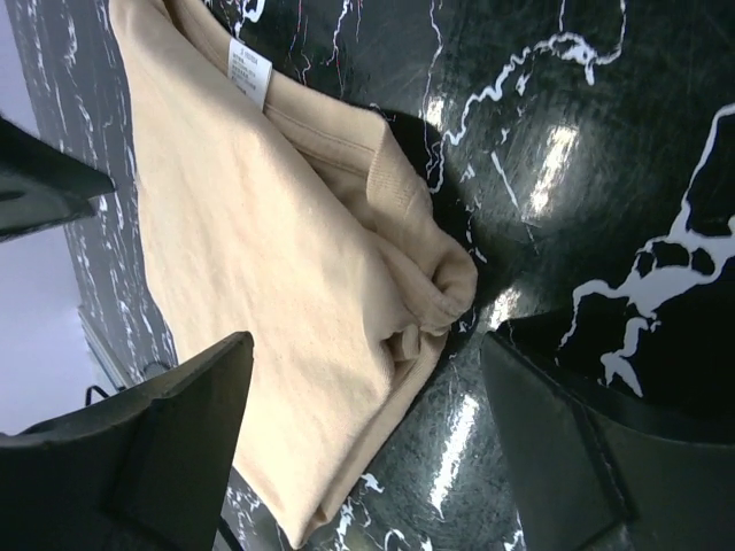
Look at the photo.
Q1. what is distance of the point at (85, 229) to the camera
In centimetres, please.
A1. 55.8 cm.

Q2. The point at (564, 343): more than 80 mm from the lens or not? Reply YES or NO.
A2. YES.

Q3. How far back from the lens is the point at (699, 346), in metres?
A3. 0.107 m.

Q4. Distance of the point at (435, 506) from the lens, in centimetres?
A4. 20.2 cm.

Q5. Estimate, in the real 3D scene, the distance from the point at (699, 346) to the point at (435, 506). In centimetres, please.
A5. 13.8 cm.

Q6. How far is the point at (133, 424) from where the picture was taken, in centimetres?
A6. 7.6 cm.

